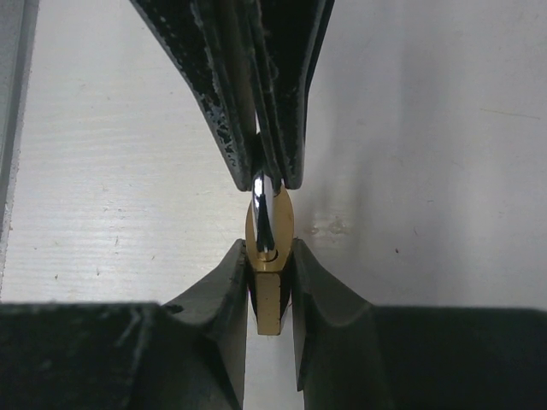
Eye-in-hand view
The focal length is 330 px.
- Say the depth of the point at (439, 100). Give it in m.
- The distance from the camera to the point at (439, 100) is 0.152 m.
- Tell me the distance from the camera to the point at (233, 114). Give it in m.
- The image puts the point at (233, 114) at a depth of 0.075 m.
- In this image, is the point at (437, 272) over 0.07 m away from the camera? (yes/no)
- yes
- what is distance of the point at (72, 263) to the camera
Give it in m.
- Looking through the camera, the point at (72, 263) is about 0.191 m away.
- From the point at (437, 272), how far is the point at (507, 134)? Give it in m.
- From the point at (437, 272) to the point at (507, 134) it is 0.067 m.
- What's farther from the viewpoint: the point at (372, 313) or the point at (458, 245)?
- Between the point at (458, 245) and the point at (372, 313), the one that lies farther from the camera is the point at (458, 245).
